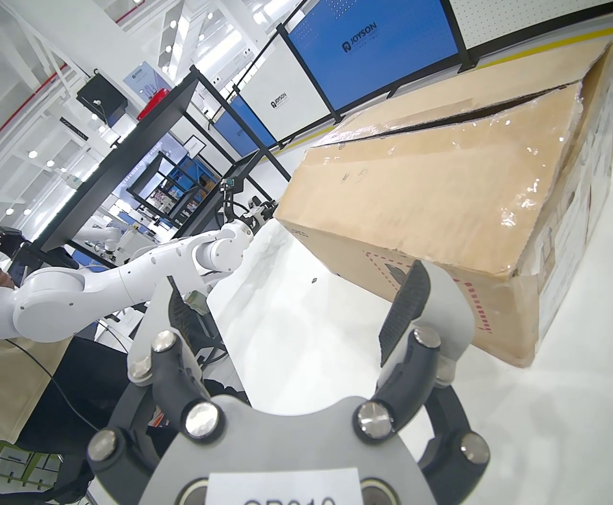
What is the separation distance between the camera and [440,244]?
14.6cm

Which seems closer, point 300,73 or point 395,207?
point 395,207

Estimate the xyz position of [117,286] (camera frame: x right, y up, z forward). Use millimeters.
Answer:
(-358, -63, 457)

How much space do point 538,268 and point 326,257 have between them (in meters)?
0.245

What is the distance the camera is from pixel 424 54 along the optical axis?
5.902 feet

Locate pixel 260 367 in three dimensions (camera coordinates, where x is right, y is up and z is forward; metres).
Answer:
(-0.066, -0.203, 0.420)

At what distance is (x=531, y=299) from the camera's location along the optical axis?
138mm

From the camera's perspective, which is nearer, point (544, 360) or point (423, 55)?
point (544, 360)

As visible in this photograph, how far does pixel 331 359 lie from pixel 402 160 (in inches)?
10.96

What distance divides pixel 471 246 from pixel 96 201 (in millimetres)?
1100

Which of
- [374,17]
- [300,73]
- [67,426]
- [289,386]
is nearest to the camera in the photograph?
[289,386]

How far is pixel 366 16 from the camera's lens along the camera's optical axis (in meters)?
1.758

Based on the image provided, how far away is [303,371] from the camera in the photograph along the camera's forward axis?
1.172ft

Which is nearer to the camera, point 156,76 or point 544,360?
point 544,360

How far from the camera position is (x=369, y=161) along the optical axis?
0.772 ft

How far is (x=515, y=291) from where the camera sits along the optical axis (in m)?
0.122

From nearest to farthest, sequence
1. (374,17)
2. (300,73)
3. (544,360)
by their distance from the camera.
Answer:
(544,360), (374,17), (300,73)

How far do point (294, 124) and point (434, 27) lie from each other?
200.6 cm

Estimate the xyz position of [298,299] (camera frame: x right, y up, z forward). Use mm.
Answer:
(0, -91, 465)

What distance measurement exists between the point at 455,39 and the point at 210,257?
95.74 inches

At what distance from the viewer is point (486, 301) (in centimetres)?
14.6

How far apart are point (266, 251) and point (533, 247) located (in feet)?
1.979

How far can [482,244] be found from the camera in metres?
0.127
